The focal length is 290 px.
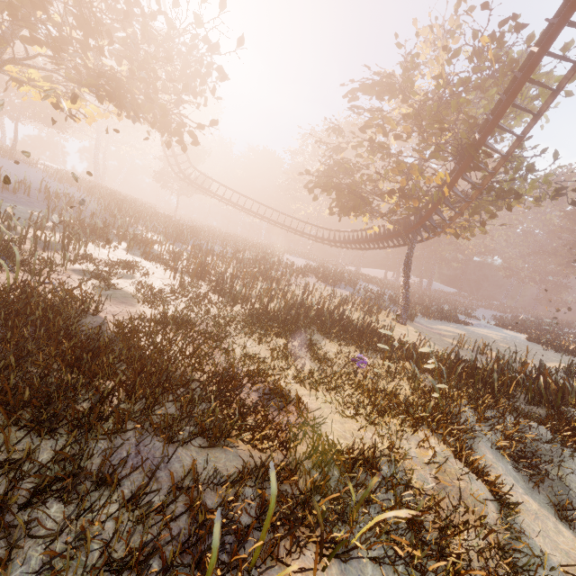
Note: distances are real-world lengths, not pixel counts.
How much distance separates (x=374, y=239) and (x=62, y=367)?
2585 centimetres

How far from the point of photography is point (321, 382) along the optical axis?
859 cm

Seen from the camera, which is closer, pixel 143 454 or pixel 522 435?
pixel 143 454

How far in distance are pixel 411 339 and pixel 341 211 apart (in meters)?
10.7

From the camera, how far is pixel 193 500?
346cm

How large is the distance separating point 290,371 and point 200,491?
5.38 meters

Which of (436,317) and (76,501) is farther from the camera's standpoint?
(436,317)

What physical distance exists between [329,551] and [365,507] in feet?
2.79

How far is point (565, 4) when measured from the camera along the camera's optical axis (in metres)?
11.2

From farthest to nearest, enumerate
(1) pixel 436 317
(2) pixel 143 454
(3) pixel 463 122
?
(1) pixel 436 317
(3) pixel 463 122
(2) pixel 143 454

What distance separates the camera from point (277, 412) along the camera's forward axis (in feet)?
21.7

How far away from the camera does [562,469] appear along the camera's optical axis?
281 inches

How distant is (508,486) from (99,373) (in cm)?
898

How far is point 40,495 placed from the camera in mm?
3074

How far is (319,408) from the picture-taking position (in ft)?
21.6

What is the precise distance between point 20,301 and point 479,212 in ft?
72.2

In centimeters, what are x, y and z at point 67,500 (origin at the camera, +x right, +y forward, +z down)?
(-228, 297, 220)

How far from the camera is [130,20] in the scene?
27.9 feet

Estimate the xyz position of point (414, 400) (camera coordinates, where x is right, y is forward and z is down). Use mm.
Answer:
(3804, 8664, 3371)

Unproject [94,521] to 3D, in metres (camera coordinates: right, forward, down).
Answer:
(-2.03, 3.02, 2.45)

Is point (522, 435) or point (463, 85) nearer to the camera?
point (522, 435)

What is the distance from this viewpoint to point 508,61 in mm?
16828

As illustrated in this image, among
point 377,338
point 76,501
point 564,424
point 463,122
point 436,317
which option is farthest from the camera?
point 436,317
